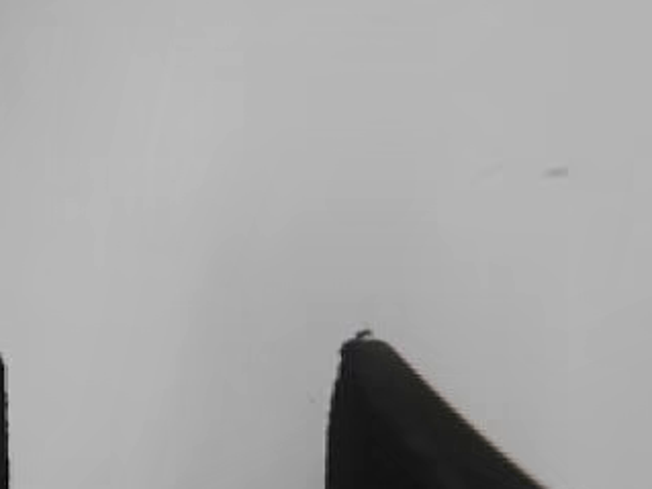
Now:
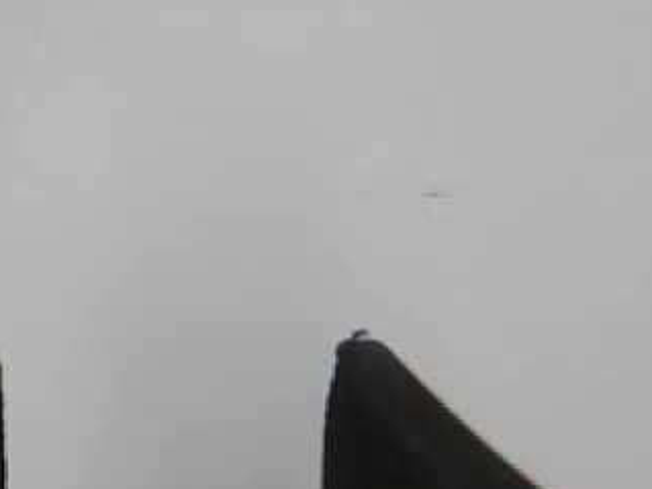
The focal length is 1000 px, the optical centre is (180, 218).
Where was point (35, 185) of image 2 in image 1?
[164, 156]
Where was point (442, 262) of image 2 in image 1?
[556, 242]
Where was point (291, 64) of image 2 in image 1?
[412, 43]
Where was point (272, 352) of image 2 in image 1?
[386, 323]
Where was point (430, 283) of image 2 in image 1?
[543, 262]
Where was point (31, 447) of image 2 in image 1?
[158, 400]
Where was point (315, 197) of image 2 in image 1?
[432, 175]
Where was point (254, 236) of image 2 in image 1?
[371, 211]
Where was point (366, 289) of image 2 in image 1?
[480, 266]
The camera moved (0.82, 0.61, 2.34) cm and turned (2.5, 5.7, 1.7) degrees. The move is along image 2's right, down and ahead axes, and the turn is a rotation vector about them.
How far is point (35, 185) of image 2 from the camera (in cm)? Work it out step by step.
In image 1: (164, 156)
Lens distortion: small
With the camera's turn undone = (164, 156) rotated by (-2.5, -5.7, -1.7) degrees = (63, 201)
Shift in x = 63 - 35 = 28 px
Pixels from centre = 63 - 180 = -117 px
Depth = (focal length * move right - pixels from centre * move ahead) / shift = (1000 * 0.82 - (-117) * 2.34) / 28 = (820 - (-273.78)) / 28 = 1093.78 / 28 = 39.1 cm
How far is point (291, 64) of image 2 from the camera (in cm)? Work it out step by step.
In image 1: (412, 43)
Lens distortion: small
With the camera's turn undone = (412, 43) rotated by (-2.5, -5.7, -1.7) degrees = (304, 85)
Shift in y = 85 - 64 = 21 px
Pixels from centre = 85 - 218 = -133 px
Depth = (focal length * move down - pixels from centre * move ahead) / shift = (1000 * 0.61 - (-133) * 2.34) / 21 = (610 - (-311.22)) / 21 = 921.22 / 21 = 43.9 cm
